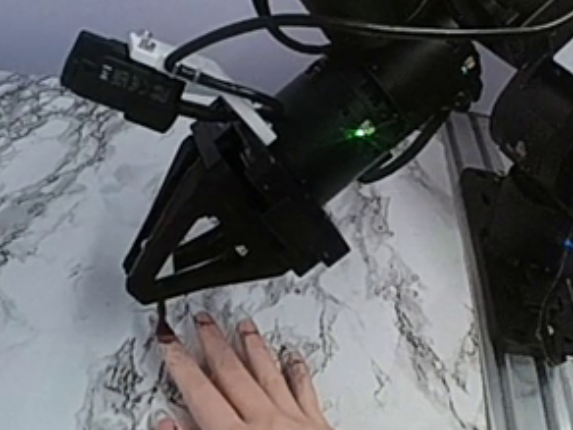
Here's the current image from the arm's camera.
The 3D distance between the spot at (x=130, y=370) and the spot at (x=469, y=2) comes to 25.9 centimeters.
The 3D distance between the spot at (x=379, y=260) and the spot at (x=432, y=377) comes to 10.3 centimeters.
The 3D distance between the spot at (x=260, y=256) and the spot at (x=309, y=95) comes to 8.0 centimeters.
The z-distance from the camera to the spot at (x=379, y=260) is 46.0 centimeters.
The spot at (x=309, y=95) lies at roughly 29.9 centimeters from the camera.
The spot at (x=432, y=377) is at a depth of 38.3 centimeters.
The depth of the spot at (x=469, y=2) is 28.4 centimeters.
The distance from the camera to the spot at (x=130, y=370) is 35.6 centimeters.
